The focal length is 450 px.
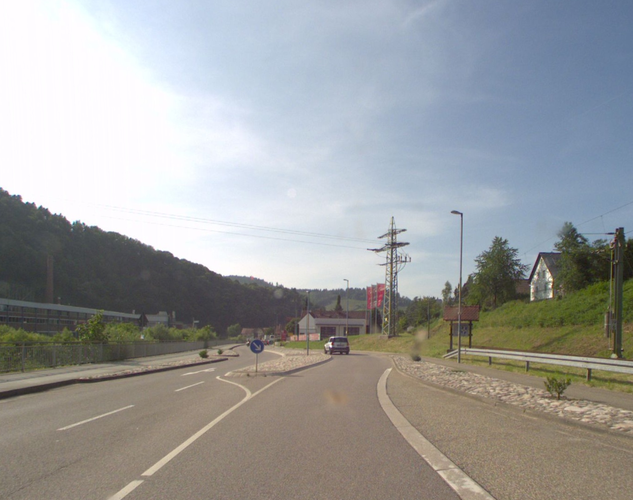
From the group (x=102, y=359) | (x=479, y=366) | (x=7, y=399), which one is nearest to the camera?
(x=7, y=399)

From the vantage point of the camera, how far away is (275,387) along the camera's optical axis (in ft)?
44.6

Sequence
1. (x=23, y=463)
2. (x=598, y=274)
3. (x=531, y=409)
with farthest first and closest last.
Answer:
(x=598, y=274)
(x=531, y=409)
(x=23, y=463)

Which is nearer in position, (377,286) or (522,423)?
(522,423)

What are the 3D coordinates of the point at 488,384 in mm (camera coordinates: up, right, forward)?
(-3668, 4823, 12029)

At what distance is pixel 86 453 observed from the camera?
5667mm

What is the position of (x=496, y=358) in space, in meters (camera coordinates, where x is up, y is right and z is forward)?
(-5.55, 9.43, 22.69)

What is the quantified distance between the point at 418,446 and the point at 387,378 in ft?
32.7

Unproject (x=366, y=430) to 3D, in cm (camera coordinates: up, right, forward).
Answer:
(-288, 81, 692)

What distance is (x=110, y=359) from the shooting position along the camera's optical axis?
88.3ft

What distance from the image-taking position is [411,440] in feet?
20.2

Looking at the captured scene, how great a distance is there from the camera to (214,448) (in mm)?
5866

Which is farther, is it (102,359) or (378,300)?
(378,300)

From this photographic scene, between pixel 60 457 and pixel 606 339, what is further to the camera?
pixel 606 339

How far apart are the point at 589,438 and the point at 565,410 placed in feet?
6.52

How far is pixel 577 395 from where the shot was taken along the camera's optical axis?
9.93 meters

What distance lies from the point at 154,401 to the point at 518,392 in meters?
8.86

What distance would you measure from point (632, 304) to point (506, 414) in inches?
1345

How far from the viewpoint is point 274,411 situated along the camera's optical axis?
356 inches

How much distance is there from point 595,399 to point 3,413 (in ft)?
42.3

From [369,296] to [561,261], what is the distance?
26256mm

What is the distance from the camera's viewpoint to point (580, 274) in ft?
190

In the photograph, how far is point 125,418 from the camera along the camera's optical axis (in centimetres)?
840
